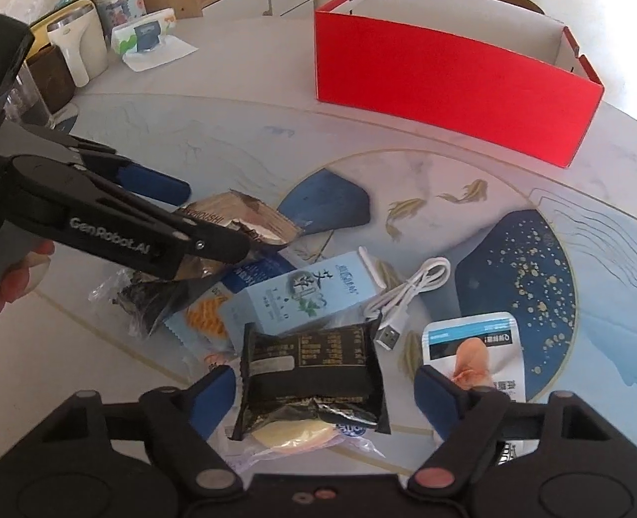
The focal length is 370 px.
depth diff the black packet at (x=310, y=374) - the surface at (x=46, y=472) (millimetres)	87
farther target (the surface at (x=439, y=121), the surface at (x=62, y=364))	surface at (x=439, y=121)
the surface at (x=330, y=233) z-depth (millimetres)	275
